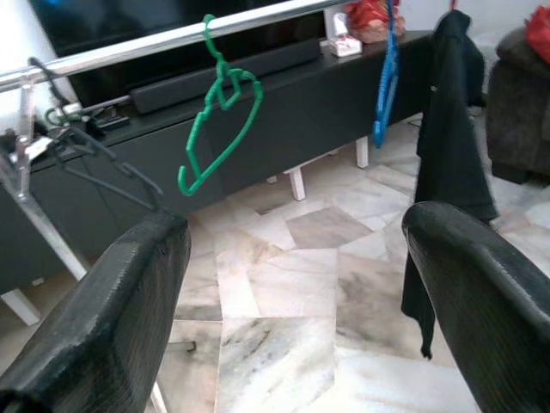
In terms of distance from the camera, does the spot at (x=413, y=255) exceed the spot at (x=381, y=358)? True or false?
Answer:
false
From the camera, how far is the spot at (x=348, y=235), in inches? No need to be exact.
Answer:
50
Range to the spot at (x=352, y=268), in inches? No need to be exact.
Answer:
44
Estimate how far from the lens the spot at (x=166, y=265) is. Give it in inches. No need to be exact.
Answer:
3
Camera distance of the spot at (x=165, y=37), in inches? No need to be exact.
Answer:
17
